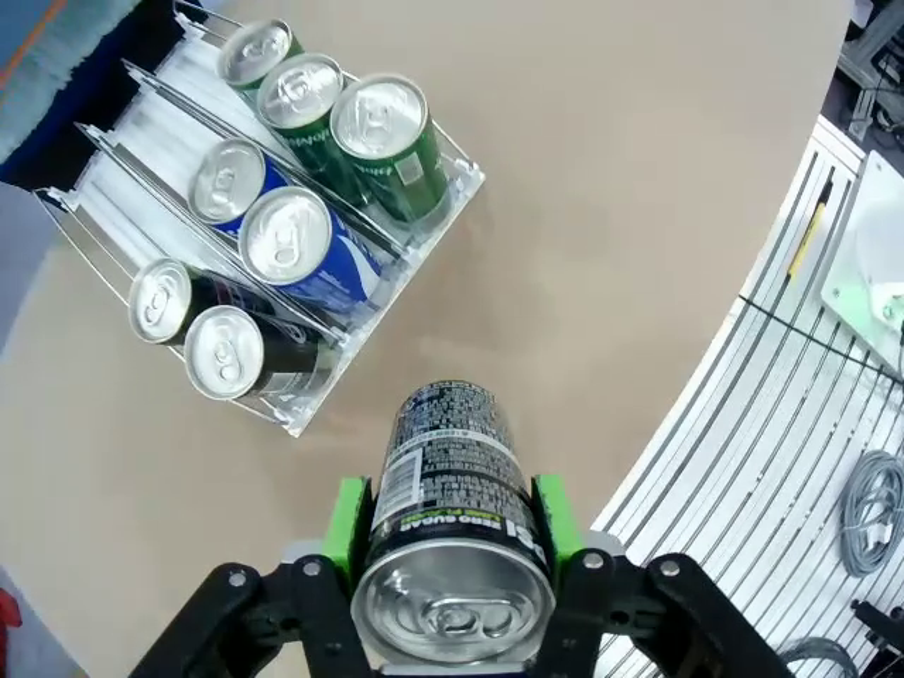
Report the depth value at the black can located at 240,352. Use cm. roughly 26.0 centimetres
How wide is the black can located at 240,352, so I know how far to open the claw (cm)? roughly 4.5 centimetres
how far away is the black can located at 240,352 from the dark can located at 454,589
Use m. roughly 0.200 metres
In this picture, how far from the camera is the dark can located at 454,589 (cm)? roughly 10.3 centimetres
